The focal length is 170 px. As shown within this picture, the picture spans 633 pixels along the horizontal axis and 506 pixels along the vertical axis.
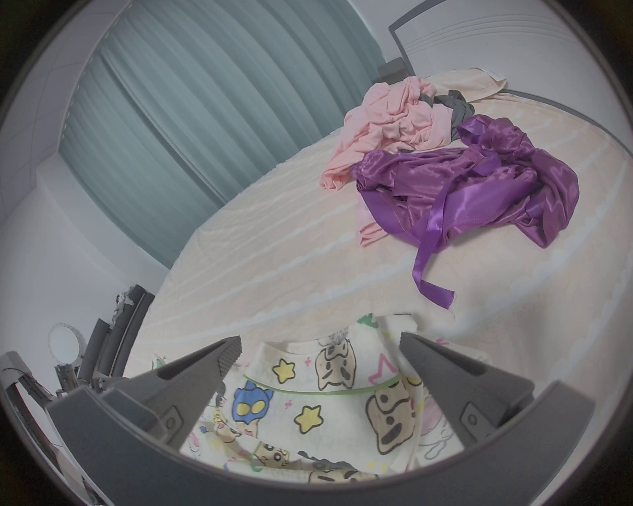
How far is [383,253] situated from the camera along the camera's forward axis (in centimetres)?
18.4

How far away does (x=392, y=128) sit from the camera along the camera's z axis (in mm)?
262

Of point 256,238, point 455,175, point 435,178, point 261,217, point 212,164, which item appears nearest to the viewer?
point 455,175

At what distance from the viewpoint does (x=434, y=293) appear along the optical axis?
0.127 m

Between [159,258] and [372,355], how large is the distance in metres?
2.750

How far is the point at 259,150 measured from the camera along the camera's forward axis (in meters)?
1.170

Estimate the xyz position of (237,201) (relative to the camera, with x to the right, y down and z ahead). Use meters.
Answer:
(-0.468, -0.312, 0.937)

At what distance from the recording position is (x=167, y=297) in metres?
0.585

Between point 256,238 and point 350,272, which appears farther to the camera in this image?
point 256,238

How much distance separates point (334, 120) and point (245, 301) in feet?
4.470

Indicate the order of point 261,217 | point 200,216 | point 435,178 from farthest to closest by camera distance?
1. point 200,216
2. point 261,217
3. point 435,178

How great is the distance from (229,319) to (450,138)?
0.526m

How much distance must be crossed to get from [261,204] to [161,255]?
2214 mm

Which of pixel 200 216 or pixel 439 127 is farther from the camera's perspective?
pixel 200 216

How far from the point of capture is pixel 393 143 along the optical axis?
0.938 ft

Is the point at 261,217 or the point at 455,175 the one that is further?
the point at 261,217

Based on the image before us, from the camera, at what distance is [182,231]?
1.581 metres

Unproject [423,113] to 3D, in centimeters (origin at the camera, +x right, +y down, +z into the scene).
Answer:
(20.8, -27.3, 23.9)

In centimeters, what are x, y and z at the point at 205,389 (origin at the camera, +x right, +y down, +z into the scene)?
(-4.9, 6.0, 5.4)

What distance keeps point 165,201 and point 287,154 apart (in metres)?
1.320

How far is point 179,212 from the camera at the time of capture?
142.9 centimetres

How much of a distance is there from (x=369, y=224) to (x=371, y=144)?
0.191m

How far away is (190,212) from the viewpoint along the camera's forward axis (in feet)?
4.769
